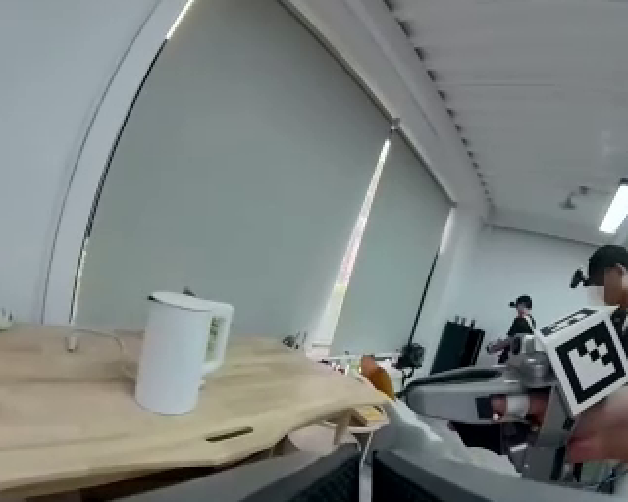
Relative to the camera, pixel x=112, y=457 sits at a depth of 37.3 centimeters.
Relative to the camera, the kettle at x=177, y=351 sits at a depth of 58.2 centimeters.
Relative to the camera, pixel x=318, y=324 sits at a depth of 222.6 centimeters.
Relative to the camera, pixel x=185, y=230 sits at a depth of 142.3 centimeters.
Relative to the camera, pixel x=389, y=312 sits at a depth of 296.7 centimeters.
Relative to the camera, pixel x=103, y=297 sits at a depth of 117.4 centimeters.
